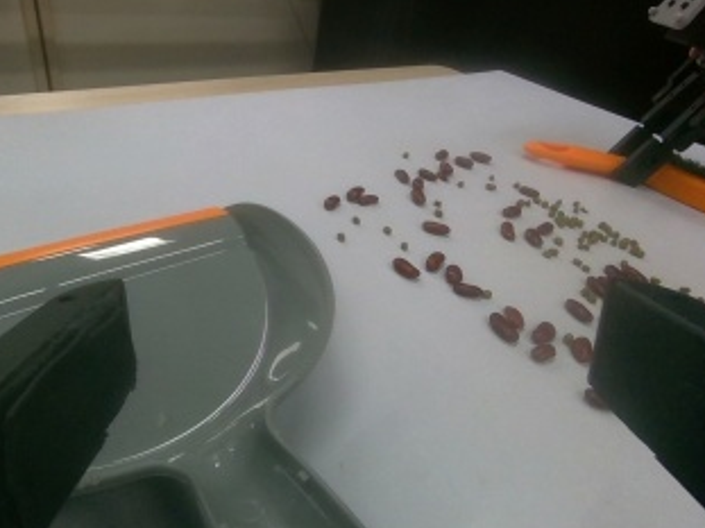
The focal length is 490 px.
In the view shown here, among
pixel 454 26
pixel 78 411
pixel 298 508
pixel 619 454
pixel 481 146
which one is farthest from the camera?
pixel 454 26

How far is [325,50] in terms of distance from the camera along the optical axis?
157.5cm

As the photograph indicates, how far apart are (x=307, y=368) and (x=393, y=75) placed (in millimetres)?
542

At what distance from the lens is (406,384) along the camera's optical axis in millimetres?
200

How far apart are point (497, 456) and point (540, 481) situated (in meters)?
0.016

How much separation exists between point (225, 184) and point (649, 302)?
0.258 meters

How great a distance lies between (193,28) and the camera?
141.7 cm

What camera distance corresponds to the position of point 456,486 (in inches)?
6.59

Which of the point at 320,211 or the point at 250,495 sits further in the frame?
the point at 320,211

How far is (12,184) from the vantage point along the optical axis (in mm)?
258

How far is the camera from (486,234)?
1.020 ft

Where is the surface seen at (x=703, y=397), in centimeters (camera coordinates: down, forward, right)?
(1.9, 7.4, 5.0)

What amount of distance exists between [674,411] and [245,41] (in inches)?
65.82

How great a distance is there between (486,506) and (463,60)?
3.776ft

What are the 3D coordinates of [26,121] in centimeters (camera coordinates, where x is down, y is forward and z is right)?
(-9.8, 32.0, -22.5)

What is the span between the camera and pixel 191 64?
4.827ft

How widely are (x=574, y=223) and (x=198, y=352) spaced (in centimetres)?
26.6

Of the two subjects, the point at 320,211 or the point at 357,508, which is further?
the point at 320,211

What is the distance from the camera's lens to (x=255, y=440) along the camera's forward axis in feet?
0.530

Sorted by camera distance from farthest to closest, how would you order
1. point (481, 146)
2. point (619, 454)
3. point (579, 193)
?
point (481, 146), point (579, 193), point (619, 454)

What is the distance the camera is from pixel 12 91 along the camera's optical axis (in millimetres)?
1197

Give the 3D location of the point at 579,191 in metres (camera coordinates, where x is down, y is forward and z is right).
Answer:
(-0.056, 0.396, 0.175)

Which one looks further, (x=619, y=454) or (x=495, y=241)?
(x=495, y=241)
